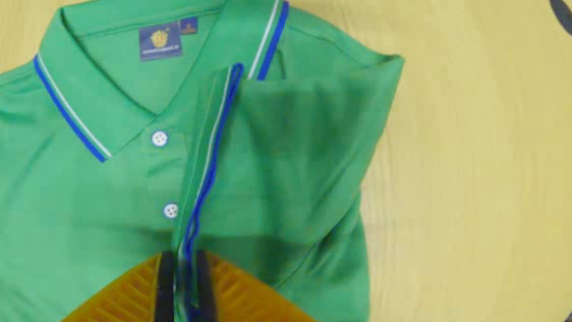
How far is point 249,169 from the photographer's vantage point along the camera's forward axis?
0.178 m

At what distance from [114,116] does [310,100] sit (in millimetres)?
116

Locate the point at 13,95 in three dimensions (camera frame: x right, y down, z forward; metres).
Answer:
(-0.187, -0.048, 0.166)

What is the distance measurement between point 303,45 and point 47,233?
0.213 metres

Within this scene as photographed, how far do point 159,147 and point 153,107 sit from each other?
0.091 feet

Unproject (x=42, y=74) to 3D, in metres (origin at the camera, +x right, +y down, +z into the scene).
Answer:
(-0.159, -0.063, 0.165)

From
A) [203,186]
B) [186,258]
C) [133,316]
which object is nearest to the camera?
[133,316]

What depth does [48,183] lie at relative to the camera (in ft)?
0.551

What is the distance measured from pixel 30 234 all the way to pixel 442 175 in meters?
0.273

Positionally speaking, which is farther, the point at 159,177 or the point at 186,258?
the point at 159,177

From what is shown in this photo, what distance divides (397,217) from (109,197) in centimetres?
17.5

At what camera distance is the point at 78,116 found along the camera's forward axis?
168 mm

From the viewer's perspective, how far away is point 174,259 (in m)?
0.138

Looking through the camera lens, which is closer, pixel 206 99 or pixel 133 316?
pixel 133 316

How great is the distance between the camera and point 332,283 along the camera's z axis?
0.588ft

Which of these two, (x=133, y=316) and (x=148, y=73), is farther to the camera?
(x=148, y=73)

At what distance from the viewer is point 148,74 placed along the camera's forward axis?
17.8cm

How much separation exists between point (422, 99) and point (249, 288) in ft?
0.541

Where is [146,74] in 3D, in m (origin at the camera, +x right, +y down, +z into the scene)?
(-0.083, -0.059, 0.178)

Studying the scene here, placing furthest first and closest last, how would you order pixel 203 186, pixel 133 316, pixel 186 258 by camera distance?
1. pixel 203 186
2. pixel 186 258
3. pixel 133 316

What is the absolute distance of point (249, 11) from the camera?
0.185 m

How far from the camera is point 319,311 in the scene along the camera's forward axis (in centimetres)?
17.6

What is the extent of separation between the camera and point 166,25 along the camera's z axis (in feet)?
0.596
